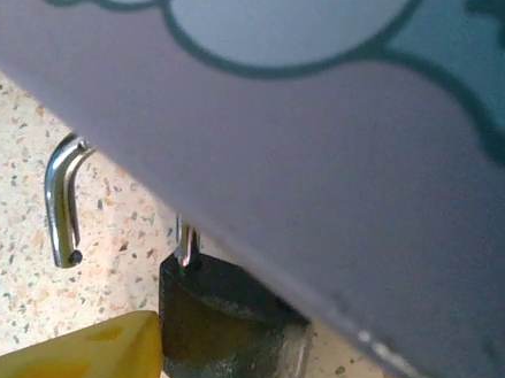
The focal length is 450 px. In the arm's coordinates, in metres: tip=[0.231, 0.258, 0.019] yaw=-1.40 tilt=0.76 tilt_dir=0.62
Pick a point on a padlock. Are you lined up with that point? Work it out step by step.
Padlock: pixel (231, 341)
Where the gripper would land if lowered vertically: (274, 334)
Offset right in the image ≈ -0.003 m
Offset up in the image ≈ 0.000 m
Image right, in the arm's axes = (cos(yaw), sin(yaw)) = (cos(-1.40), sin(-1.40)) = (0.170, -0.985)
Image up, in the arm's axes = (-sin(yaw), cos(yaw)) = (0.985, 0.170)
Move = offset right × image right + offset up × image up = -0.003 × (0.170, -0.985) + 0.000 × (0.985, 0.170) = (-0.001, 0.003) m
Target = tip + move = (0.231, 0.258) + (-0.001, 0.003) = (0.230, 0.261) m
Length of the move = √((-0.001)² + 0.003²) = 0.003 m
Lined up (within 0.02 m)? 0.003 < 0.02, so yes
